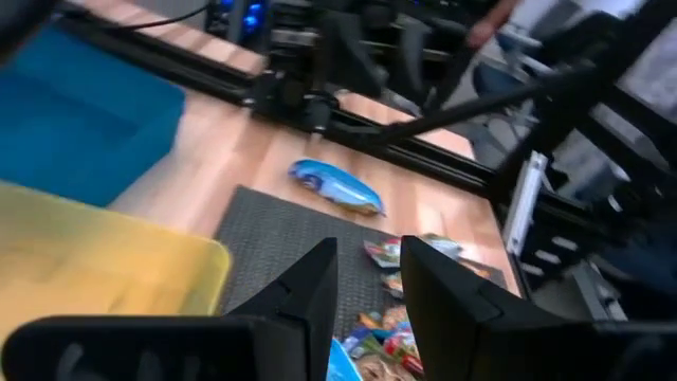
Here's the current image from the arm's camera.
I'm trying to figure out if the point at 535,55 or the point at 413,231 is closer to the camera. Which?
the point at 413,231

The point at 584,38 and the point at 651,159: which is further from the camera?
the point at 584,38

I wonder if the point at 397,74 is further away from the camera than the point at 481,124.
nope

depth from camera for the point at 343,313
approx. 328 mm

